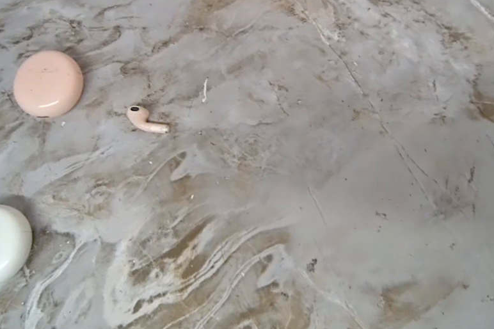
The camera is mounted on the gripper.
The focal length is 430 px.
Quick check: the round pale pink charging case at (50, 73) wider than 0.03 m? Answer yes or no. Yes
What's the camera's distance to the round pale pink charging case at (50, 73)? About 32.3 cm
